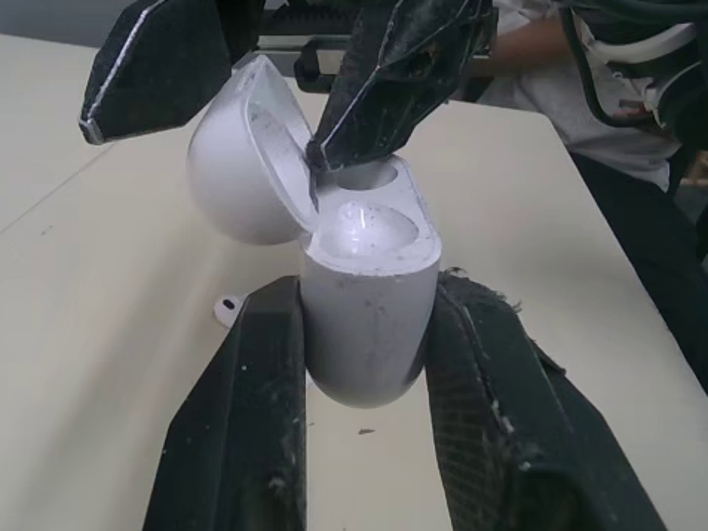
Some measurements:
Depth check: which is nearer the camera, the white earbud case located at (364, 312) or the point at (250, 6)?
white earbud case located at (364, 312)
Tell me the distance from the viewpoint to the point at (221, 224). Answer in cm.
9.1
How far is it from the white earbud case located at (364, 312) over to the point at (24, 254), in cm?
29.5
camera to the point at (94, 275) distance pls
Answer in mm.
304
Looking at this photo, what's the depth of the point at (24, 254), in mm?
310
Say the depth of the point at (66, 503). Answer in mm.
200
